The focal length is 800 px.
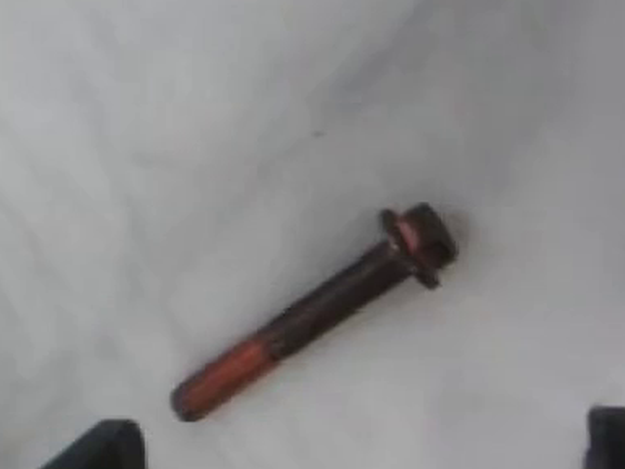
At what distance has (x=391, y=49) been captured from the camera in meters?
0.187

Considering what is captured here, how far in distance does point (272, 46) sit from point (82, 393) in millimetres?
99

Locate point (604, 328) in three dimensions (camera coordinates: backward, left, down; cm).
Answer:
(-18.6, -6.9, 2.2)

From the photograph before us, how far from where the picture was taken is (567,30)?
18.0 cm

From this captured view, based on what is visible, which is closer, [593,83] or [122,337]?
[593,83]

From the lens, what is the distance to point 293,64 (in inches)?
7.50

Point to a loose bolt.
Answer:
[314, 310]

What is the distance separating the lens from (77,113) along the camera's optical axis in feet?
0.655

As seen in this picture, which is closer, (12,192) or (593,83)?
(593,83)

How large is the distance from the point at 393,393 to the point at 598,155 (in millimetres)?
75

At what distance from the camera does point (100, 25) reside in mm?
197

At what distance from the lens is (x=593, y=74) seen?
180 millimetres

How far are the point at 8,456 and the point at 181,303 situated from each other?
0.062 m

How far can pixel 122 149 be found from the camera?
0.652 ft

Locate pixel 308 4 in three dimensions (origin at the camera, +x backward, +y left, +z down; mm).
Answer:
(-188, 1, -54)

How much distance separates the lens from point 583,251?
7.26 inches

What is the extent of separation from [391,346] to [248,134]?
62mm
